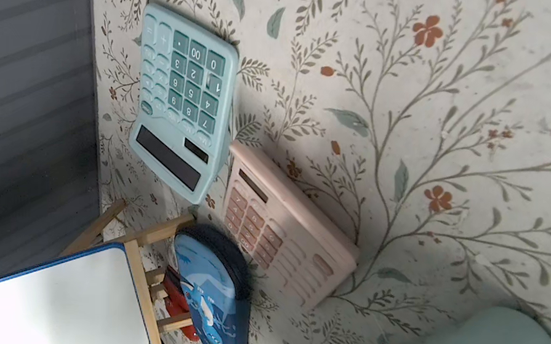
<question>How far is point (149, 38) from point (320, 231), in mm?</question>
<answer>225</answer>
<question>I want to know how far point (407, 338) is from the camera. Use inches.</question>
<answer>13.4</answer>
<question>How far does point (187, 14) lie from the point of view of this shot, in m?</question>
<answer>0.357</answer>
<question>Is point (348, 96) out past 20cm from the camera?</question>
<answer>yes</answer>
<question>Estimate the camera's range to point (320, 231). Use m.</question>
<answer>0.316</answer>
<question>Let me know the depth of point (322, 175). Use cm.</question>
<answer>32.8</answer>
